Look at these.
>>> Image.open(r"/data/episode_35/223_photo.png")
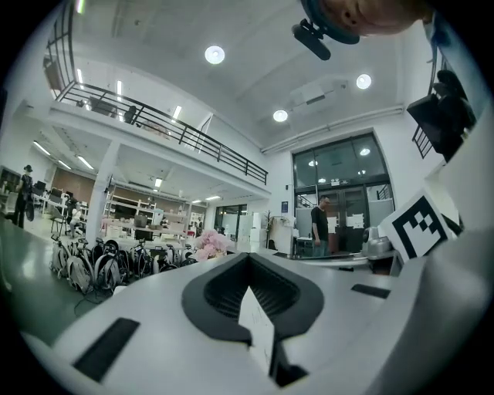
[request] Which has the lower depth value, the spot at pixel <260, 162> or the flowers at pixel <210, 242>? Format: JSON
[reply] {"result": "flowers at pixel <210, 242>"}
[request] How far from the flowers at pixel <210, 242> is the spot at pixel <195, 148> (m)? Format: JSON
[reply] {"result_m": 3.57}
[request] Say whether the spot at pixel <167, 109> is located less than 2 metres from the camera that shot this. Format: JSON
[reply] {"result": false}
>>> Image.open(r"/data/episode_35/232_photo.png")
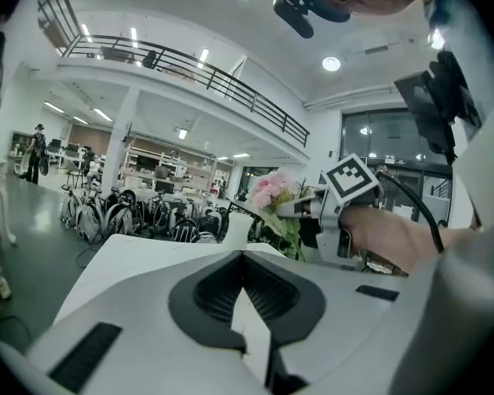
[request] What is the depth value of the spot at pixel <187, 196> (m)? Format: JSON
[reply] {"result_m": 3.02}
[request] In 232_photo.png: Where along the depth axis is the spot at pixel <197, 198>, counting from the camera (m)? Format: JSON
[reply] {"result_m": 2.92}
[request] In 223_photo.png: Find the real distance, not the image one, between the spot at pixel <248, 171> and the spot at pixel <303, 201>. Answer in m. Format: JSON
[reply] {"result_m": 2.46}
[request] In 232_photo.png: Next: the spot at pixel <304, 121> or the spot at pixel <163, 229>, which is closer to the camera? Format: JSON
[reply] {"result": "spot at pixel <163, 229>"}
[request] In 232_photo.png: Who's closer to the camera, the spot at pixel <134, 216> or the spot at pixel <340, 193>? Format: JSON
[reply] {"result": "spot at pixel <340, 193>"}
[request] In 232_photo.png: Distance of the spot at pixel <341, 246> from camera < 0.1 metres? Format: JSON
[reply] {"result": false}
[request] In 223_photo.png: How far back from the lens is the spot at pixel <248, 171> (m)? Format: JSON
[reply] {"result_m": 4.69}
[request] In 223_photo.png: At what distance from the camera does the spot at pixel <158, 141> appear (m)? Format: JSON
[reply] {"result_m": 2.08}
